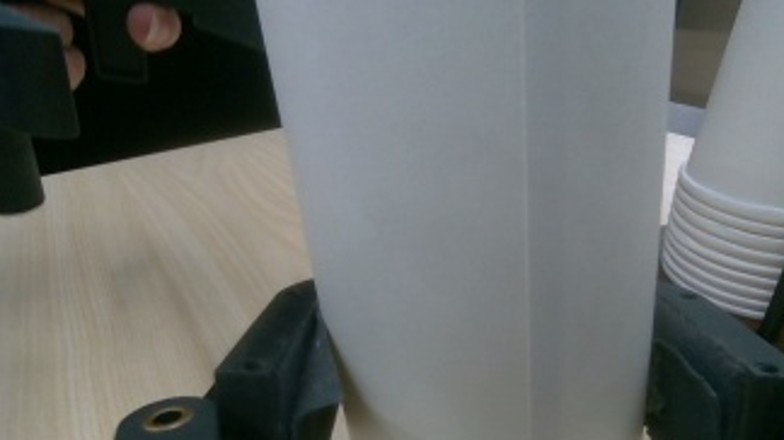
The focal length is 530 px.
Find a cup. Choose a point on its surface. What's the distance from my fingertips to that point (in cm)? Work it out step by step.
Where the fingertips would meet: pixel (476, 311), depth: about 11.2 cm
Cup: pixel (480, 255), depth: about 5.6 cm
Ahead = object depth - fingertip depth = 5.6 - 11.2 = -5.6 cm
Right of the fingertips: about -0.4 cm
Down from the fingertips: about -0.9 cm
Straight-line distance = sqrt(ahead^2 + right^2 + down^2) = sqrt((-5.6)^2 + (-0.4)^2 + (-0.9)^2) = 5.7 cm
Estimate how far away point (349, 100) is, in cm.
5.3
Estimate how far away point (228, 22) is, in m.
0.184
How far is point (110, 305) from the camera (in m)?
0.251
